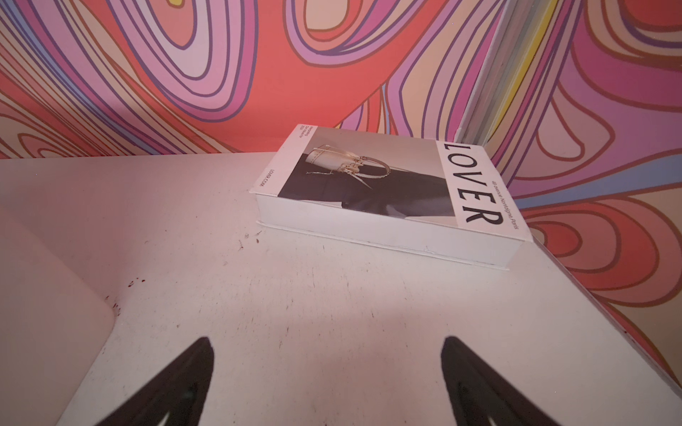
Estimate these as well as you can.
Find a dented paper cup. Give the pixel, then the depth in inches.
No dented paper cup visible.
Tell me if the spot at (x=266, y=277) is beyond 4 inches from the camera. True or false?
True.
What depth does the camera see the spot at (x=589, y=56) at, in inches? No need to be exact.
Around 10 inches.
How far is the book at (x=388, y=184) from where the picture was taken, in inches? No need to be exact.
Around 11 inches.
